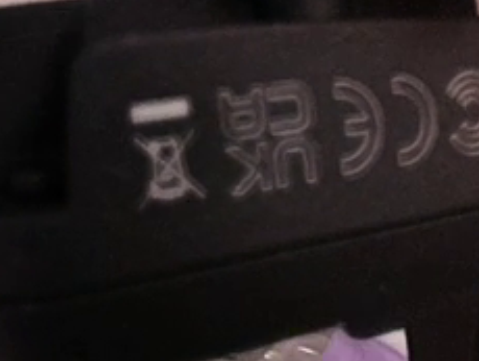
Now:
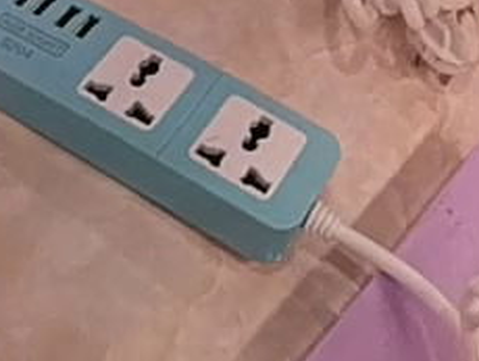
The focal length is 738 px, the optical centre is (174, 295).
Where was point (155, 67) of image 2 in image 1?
hidden
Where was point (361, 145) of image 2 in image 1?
hidden
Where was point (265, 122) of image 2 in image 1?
hidden
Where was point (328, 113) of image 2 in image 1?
hidden
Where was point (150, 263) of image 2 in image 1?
out of view
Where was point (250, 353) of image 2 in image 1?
out of view
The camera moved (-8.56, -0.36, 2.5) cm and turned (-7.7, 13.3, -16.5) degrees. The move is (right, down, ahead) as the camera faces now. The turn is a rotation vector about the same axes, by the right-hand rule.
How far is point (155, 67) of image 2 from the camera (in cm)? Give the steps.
Match in image 1: hidden, so can't triangulate
Depth by eye ≈ 26.8 cm
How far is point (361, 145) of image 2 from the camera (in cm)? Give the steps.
Match in image 1: hidden, so can't triangulate
Depth by eye ≈ 32.1 cm
